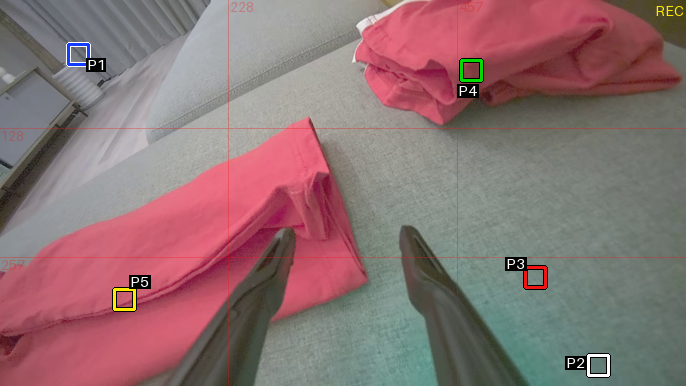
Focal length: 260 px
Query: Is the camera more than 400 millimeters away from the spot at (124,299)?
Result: No
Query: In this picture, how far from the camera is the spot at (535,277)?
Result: It's 113 millimeters away.
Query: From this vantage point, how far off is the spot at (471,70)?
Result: Depth: 130 millimeters.
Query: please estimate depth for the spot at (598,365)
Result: Its depth is about 92 millimeters.
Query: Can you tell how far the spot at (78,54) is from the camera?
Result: Close to 2726 millimeters.
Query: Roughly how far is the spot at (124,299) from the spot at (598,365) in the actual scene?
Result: They're about 241 millimeters apart.
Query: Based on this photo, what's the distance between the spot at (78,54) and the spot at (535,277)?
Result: I get 4362 millimeters.
